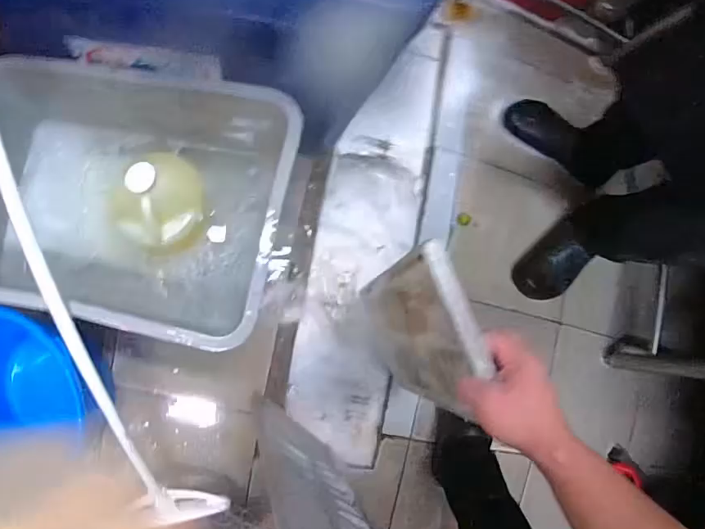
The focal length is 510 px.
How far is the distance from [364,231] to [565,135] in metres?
0.51

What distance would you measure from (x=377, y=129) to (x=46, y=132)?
2.212ft

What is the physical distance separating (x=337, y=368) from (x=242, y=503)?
1.050 ft

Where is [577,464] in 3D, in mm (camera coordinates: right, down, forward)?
(195, 164, 376)

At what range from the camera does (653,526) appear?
0.33m

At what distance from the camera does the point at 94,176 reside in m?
0.83

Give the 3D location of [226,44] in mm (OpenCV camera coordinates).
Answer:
(-150, -274, 565)

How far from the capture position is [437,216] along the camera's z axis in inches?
41.05

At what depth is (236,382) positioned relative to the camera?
3.028ft

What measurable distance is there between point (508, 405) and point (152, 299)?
0.64 m

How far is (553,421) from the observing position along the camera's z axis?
0.41 meters

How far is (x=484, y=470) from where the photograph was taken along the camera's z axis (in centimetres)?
64.2

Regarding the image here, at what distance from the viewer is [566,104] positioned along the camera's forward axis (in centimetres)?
107.3

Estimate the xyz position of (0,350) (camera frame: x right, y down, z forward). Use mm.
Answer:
(-627, 132, 733)

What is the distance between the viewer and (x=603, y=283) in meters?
1.06

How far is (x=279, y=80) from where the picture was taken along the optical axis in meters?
0.65
